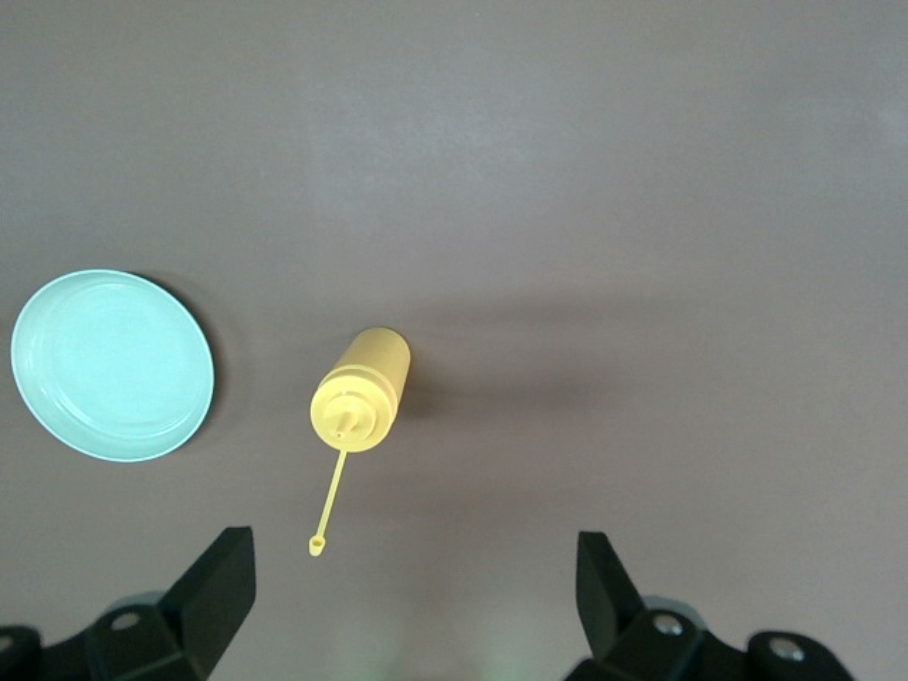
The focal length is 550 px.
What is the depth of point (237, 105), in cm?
50.9
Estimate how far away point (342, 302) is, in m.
0.55
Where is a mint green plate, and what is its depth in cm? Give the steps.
Position in the image: (111, 358)
Edges: (38, 290), (186, 439)
Span in pixels = sqrt((186 - 38)^2 + (439 - 290)^2) = 210 px
Actual span: about 19.9 cm
Distance = focal length * actual span / span in pixels = 550 * 19.9 / 210 = 52.1 cm
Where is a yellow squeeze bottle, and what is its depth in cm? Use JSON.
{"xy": [358, 397], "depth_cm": 39.7}
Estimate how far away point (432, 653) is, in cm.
65.3
